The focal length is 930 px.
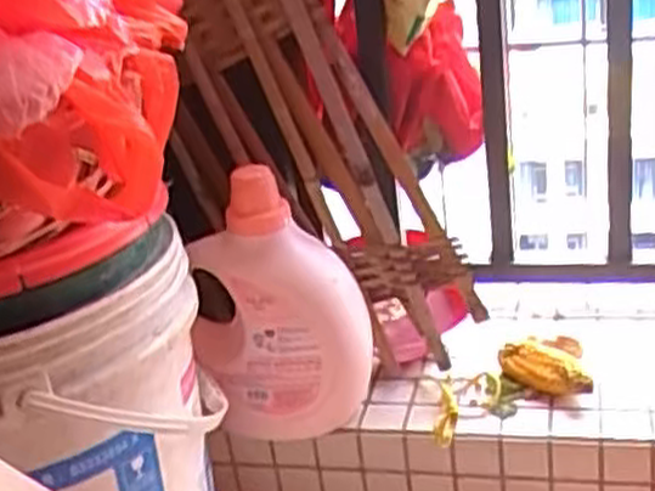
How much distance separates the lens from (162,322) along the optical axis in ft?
2.500

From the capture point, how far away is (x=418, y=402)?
1.007 metres

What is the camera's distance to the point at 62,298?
0.690m

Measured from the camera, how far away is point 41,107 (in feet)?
1.897

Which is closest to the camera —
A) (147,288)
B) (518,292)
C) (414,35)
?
(147,288)

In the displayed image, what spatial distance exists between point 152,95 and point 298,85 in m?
0.285

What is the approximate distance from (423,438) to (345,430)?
85 mm

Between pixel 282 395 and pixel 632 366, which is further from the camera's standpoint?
pixel 632 366

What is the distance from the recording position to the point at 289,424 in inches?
38.24

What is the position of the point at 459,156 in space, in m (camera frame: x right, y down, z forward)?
(0.140, -0.094, 0.975)

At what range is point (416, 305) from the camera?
3.342 feet

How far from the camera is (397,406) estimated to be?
1.012 meters

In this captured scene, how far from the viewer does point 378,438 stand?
38.29 inches

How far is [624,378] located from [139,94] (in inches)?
30.73

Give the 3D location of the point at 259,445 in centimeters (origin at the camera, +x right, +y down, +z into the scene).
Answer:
(-7.3, 21.6, 100.1)

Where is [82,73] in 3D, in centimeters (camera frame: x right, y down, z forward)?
(-15.9, -11.1, 60.2)

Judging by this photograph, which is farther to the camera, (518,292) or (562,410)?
(518,292)

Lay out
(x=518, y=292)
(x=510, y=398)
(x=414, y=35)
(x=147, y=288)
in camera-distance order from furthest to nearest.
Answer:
(x=518, y=292) > (x=510, y=398) > (x=414, y=35) > (x=147, y=288)

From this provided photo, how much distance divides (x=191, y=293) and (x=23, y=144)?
0.280 m

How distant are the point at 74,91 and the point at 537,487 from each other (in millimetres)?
617

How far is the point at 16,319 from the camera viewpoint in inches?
26.12

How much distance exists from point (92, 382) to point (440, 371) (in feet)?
1.474

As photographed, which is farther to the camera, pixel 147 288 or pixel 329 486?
pixel 329 486
